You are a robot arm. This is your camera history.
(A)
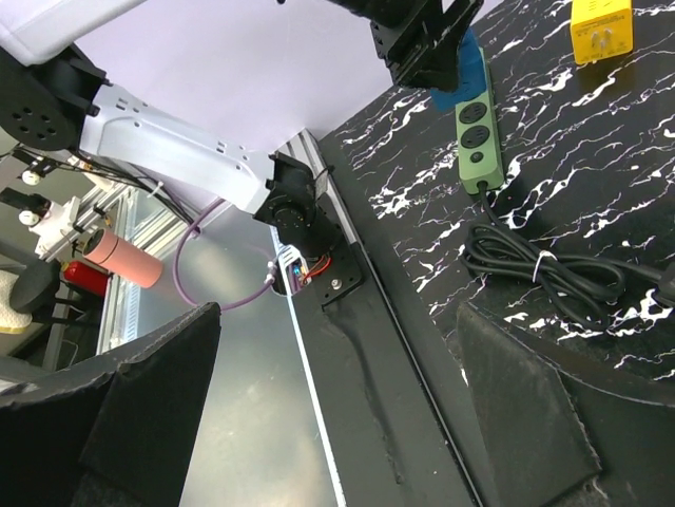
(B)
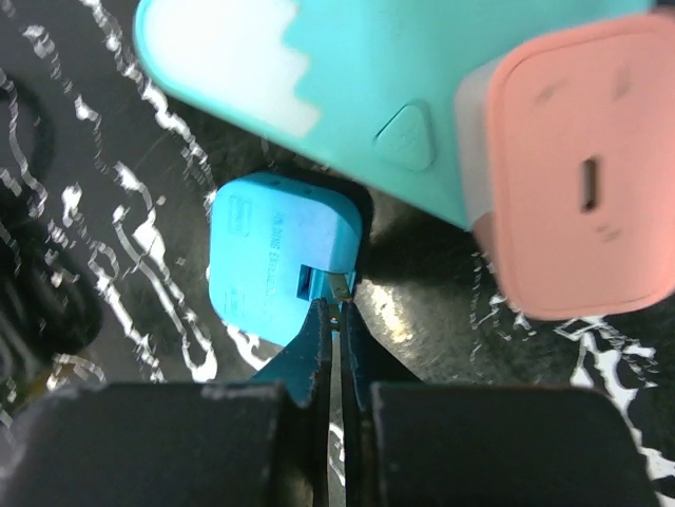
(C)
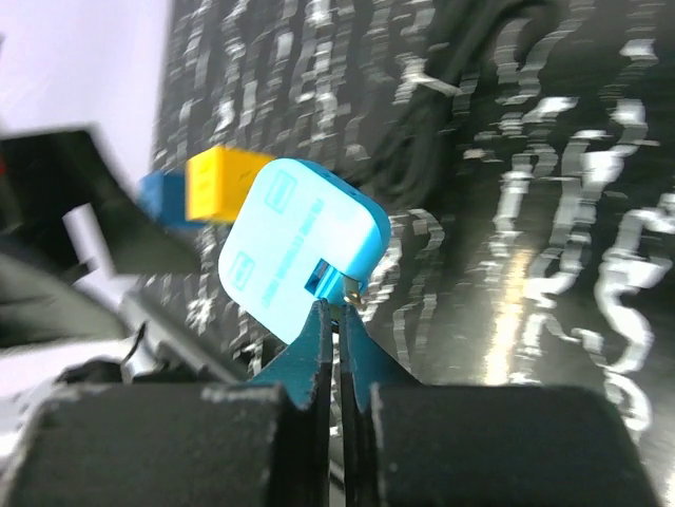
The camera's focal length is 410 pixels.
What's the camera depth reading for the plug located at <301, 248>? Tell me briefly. 15.1 centimetres from the camera.
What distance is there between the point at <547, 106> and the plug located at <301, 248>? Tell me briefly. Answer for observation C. Straight line: 19.7 centimetres.
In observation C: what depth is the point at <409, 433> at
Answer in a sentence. The depth is 3.2 centimetres.
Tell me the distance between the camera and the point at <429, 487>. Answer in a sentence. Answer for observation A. It's roughly 37.2 centimetres from the lens.
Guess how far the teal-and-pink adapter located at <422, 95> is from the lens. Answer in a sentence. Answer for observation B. The teal-and-pink adapter located at <422, 95> sits about 9.3 centimetres away.
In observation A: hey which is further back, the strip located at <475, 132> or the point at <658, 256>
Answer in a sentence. The strip located at <475, 132> is the farther one.
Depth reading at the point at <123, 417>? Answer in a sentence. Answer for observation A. It's about 8.4 centimetres away.
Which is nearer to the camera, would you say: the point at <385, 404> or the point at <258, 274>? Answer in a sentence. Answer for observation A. The point at <385, 404> is nearer the lens.
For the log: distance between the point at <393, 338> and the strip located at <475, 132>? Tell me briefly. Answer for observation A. Roughly 27.7 centimetres in a straight line.
